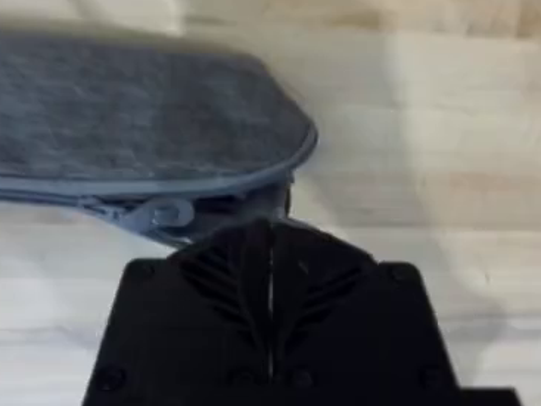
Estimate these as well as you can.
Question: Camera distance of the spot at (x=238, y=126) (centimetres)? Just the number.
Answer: 25.7

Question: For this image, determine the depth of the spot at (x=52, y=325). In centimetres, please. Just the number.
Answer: 39.3

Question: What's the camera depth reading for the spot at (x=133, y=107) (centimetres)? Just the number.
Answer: 24.9

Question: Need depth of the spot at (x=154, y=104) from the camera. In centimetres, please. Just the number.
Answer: 25.1

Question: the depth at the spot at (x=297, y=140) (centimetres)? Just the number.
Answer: 26.6

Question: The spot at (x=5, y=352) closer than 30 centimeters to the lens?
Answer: nope

